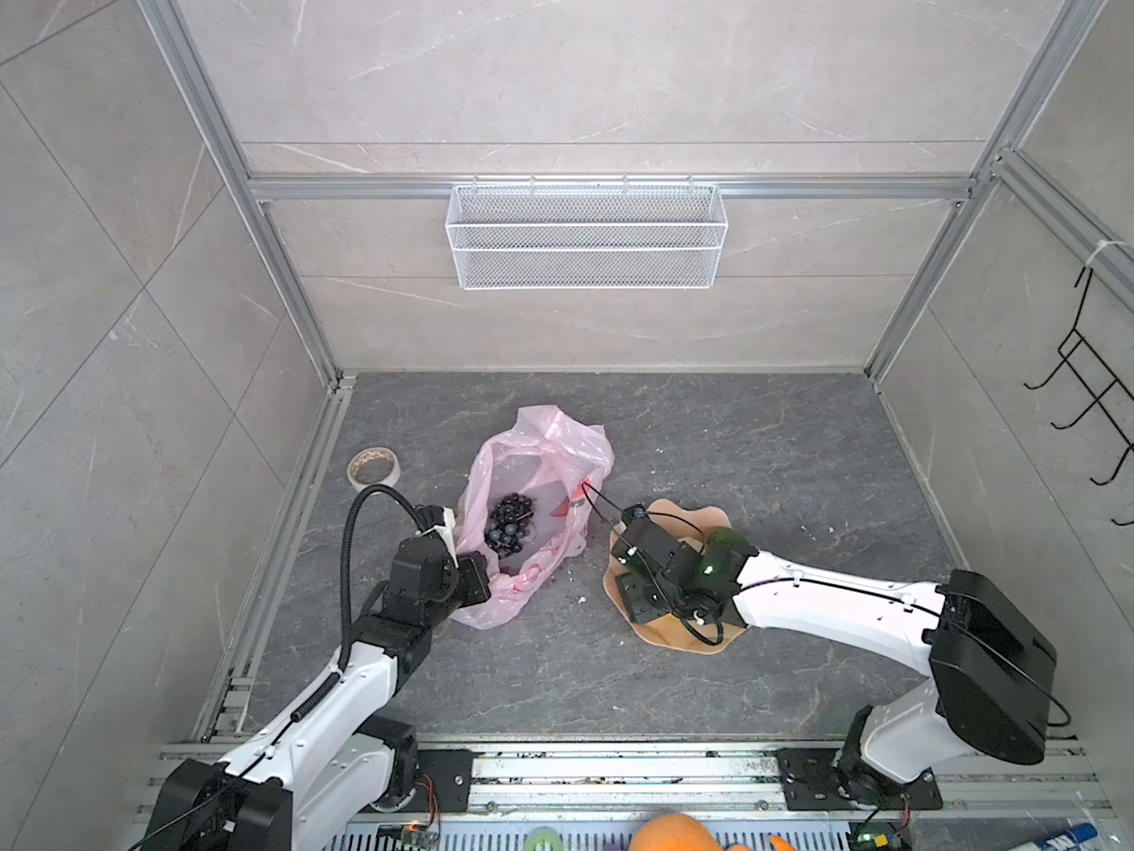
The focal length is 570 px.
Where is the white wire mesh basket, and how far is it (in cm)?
(501, 243), 95.6 cm
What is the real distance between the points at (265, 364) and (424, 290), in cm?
31.3
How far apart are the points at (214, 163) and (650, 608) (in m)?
0.922
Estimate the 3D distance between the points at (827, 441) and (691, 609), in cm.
65.1
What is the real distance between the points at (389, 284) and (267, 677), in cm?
69.4
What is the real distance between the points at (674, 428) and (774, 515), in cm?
25.1
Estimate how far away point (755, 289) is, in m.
1.109
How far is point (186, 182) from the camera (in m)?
0.826
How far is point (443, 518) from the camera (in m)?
0.805
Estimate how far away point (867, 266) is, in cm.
106.8
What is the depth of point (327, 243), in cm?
102.1
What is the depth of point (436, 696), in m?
0.823
